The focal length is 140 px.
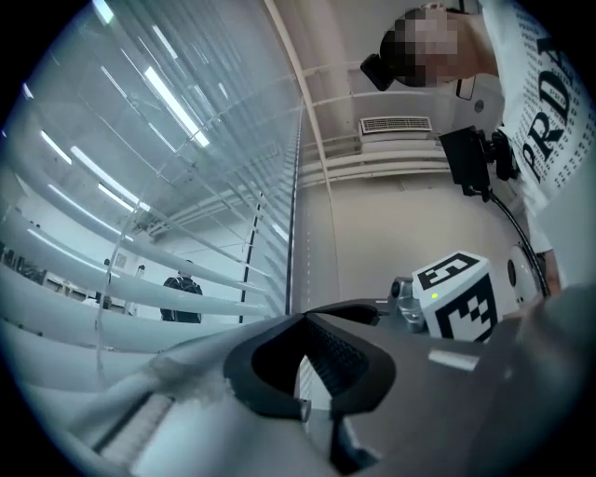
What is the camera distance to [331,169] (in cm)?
162.6

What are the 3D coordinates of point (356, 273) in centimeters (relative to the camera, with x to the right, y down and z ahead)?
(57.2, 35.8, 135.1)

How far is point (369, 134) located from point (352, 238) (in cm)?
122.7

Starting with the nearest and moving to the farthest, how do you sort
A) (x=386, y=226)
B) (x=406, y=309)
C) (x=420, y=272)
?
(x=406, y=309), (x=420, y=272), (x=386, y=226)

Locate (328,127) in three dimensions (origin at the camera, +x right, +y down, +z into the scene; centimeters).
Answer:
(36.4, -143.1, 151.3)

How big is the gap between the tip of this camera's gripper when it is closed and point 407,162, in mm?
2119

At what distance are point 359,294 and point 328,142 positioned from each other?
6.295 feet

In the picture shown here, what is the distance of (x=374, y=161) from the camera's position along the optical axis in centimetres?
151.3

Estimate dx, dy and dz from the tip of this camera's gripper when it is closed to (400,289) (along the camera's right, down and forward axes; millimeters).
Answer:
(97, 0, 13)

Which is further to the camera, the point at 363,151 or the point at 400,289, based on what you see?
the point at 363,151

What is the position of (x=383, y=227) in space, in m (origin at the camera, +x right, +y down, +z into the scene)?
(0.958, -0.121, 1.479)

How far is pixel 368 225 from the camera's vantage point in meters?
1.542

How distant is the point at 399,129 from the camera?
1.173 m

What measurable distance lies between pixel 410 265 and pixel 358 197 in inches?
40.99

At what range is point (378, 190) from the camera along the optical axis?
173.0cm

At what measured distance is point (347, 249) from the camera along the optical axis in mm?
1490

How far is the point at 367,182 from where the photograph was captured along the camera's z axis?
184.8 centimetres

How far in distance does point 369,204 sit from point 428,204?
2.671 feet

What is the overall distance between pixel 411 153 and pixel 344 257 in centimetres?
151.9

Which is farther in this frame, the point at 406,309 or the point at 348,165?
the point at 348,165

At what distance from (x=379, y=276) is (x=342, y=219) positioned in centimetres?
78.2

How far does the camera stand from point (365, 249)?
143.3cm

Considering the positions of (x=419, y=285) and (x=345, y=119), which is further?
(x=345, y=119)

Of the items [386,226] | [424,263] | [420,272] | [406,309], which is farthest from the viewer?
[386,226]

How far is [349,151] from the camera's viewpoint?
5.745ft

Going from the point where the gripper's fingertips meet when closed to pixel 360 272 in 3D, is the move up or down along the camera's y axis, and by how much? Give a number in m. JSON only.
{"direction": "down", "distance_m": 0.295}
